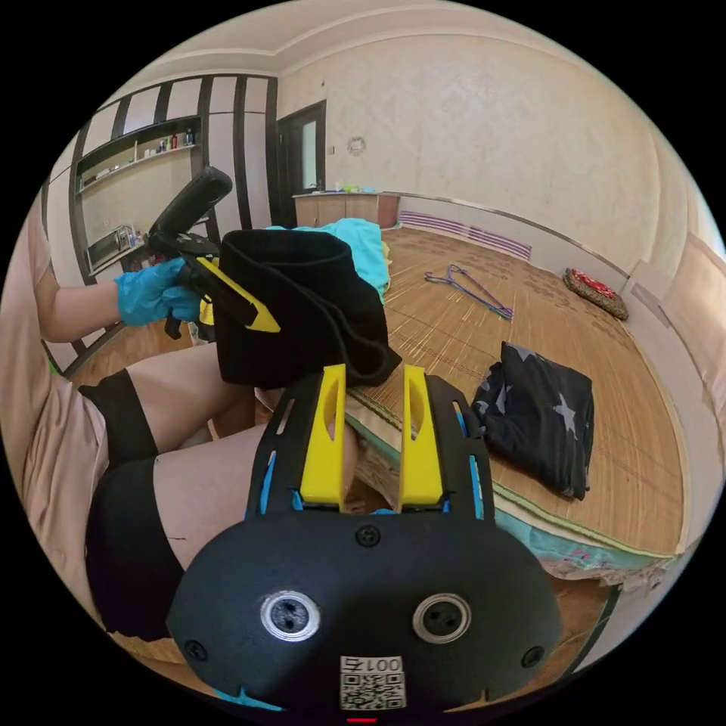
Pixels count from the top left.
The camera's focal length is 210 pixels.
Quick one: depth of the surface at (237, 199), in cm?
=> Approx. 215.0cm.
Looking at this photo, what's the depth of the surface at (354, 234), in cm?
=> Approx. 68.3cm.
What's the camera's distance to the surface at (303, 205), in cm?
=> Approx. 204.1cm.
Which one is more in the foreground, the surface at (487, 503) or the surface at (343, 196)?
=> The surface at (487, 503).
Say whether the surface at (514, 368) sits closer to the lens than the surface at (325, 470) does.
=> No.
